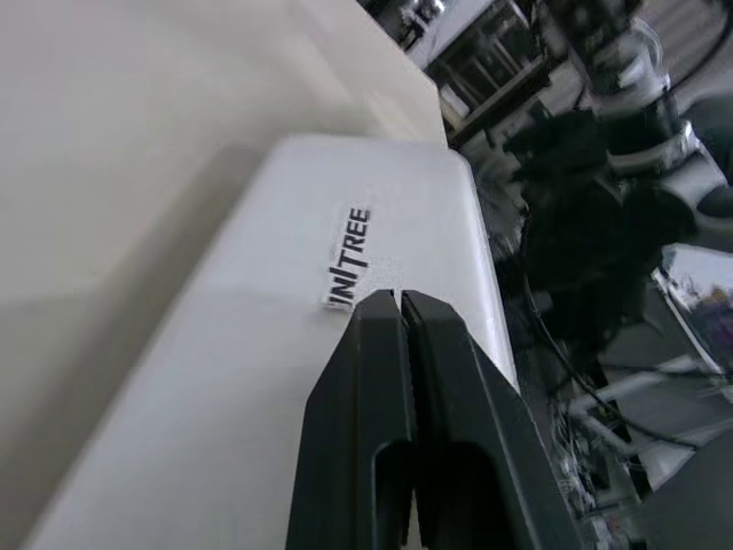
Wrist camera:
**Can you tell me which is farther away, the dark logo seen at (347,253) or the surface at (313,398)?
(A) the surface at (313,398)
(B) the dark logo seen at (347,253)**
(B) the dark logo seen at (347,253)

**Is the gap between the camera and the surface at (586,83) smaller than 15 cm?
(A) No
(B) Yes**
(A) No

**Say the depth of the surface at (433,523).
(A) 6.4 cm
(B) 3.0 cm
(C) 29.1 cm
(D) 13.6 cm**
(A) 6.4 cm

